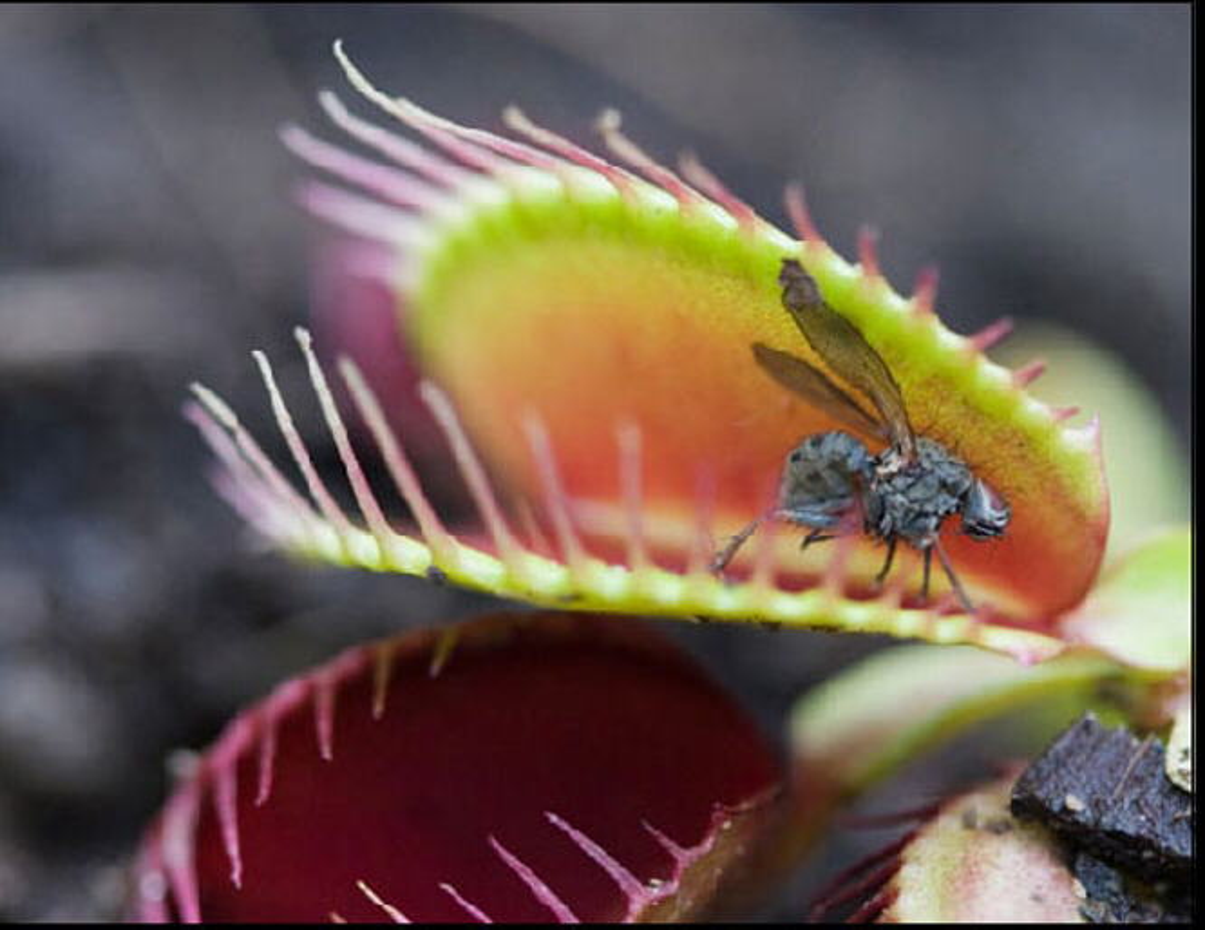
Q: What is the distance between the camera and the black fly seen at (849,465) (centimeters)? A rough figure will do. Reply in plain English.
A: The black fly seen at (849,465) sits about 7 centimetres away.
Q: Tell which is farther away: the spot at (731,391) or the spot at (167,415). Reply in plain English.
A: I think the spot at (167,415).
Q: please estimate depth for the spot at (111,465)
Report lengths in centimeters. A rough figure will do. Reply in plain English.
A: 10 centimetres, roughly.
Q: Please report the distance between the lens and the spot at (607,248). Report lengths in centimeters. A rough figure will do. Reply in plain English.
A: 8 centimetres or so.
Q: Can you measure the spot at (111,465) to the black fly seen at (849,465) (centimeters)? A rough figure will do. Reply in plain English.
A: It's about 4 centimetres.
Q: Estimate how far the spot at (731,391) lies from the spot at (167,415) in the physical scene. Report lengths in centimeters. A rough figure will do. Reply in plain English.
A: About 3 centimetres apart.
